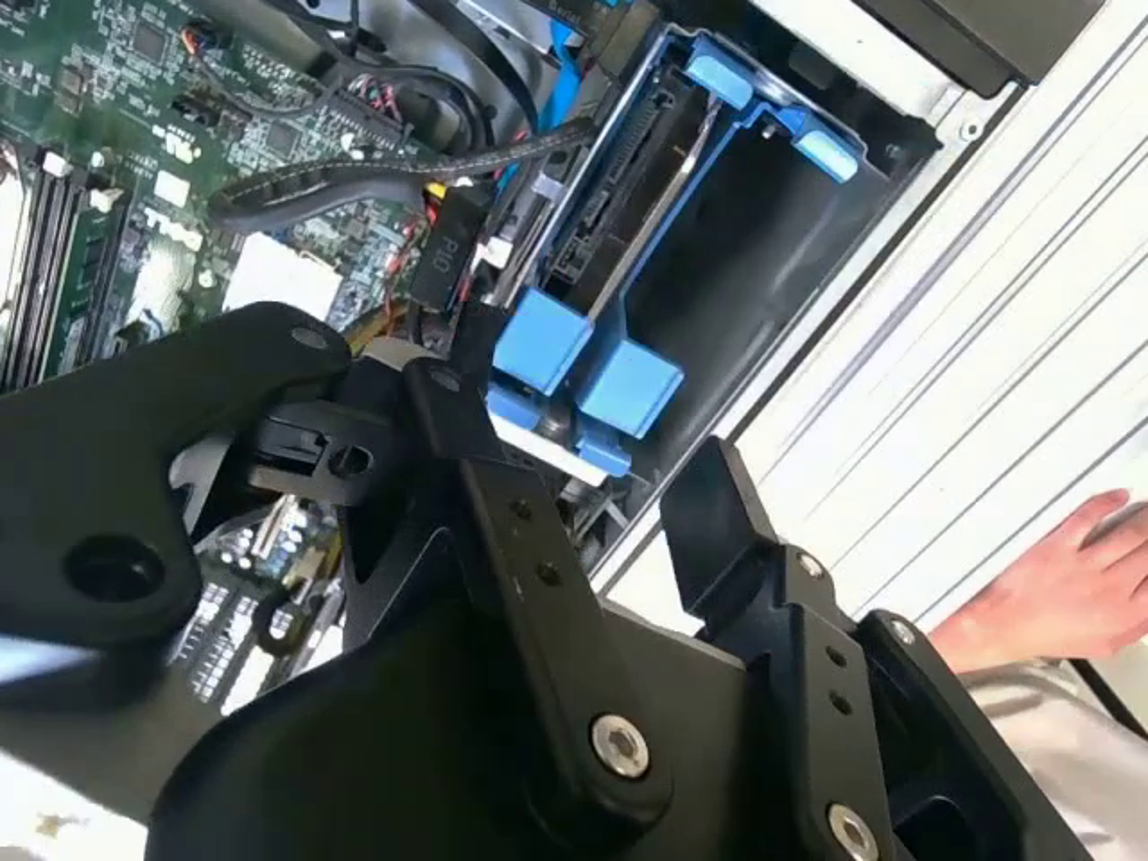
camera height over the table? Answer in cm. About 33.8 cm.
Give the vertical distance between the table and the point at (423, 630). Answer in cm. About 28.4 cm.
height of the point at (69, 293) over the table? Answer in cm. About 3.2 cm.
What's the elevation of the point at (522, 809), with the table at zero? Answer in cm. About 30.1 cm.
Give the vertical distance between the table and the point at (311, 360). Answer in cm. About 24.8 cm.
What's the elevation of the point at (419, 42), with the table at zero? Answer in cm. About 0.0 cm.
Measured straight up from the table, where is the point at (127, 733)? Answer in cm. About 30.2 cm.
